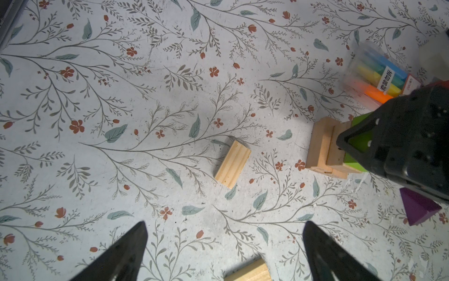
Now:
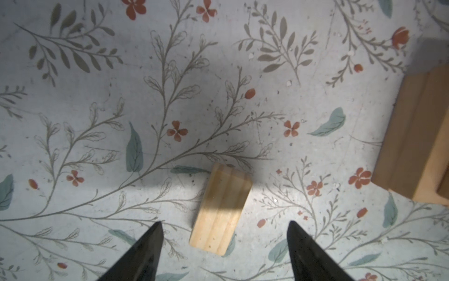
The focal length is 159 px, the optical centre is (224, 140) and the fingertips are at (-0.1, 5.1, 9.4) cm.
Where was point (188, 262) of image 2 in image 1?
[206, 199]
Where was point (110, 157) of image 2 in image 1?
[183, 127]
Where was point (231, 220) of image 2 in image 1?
[238, 168]
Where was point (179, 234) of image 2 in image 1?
[206, 178]
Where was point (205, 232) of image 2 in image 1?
[224, 172]
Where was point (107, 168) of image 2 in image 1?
[179, 132]
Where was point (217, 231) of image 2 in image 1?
[231, 172]
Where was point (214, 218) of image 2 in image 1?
[230, 165]
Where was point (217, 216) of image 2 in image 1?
[232, 164]
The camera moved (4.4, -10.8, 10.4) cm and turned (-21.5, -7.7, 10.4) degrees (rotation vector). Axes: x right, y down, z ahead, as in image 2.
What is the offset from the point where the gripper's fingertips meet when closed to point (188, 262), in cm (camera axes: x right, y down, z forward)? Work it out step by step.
Same point in image 1: (206, 199)
Lens distortion: small
Without the rotation = (206, 199) rotated by (21.5, 7.7, -10.4) degrees = (233, 137)
Shift in y = 137 - 262 = -125 px
Pixels from centre = 137 - 140 = -3 px
Depth = (focal length · move down - pixels from centre · move ahead) / shift = (159 · (-10.8) - (-3) · 10.4) / (-125) = (-1717.2 - (-31.2)) / (-125) = -1686 / (-125) = 13.5 cm
Right of the camera ≈ -3.1 cm
Down from the camera ≈ 9.7 cm
From the fingertips = (right, down, depth) - fingertips = (-3.1, 9.7, 13.5) - (-0.1, 5.1, 9.4) = (-3.0, 4.6, 4.1) cm
If I closed now, would that point be between the fingertips? no
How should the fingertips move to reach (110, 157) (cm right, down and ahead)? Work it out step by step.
Same point in image 1: (183, 127)
Lens distortion: small
Without the rotation = (183, 127) rotated by (21.5, 7.7, -10.4) degrees = (195, 70)
Shift in y = 70 - 157 = -87 px
Pixels from centre = 70 - 140 = -70 px
Depth = (focal length · move down - pixels from centre · move ahead) / shift = (159 · (-10.8) - (-70) · 10.4) / (-87) = (-1717.2 - (-728)) / (-87) = -989.2 / (-87) = 11.4 cm
Right of the camera = (x - centre x) · depth / focal length = (110 - 224) · 11.4 / 159 = -8.2 cm
Down from the camera = (y - centre y) · depth / focal length = (157 - 140) · 11.4 / 159 = 1.2 cm
From the fingertips = (right, down, depth) - fingertips = (-8.2, 1.2, 11.4) - (-0.1, 5.1, 9.4) = (-8.1, -3.9, 2.0) cm
If I closed now, would that point be between the fingertips? no
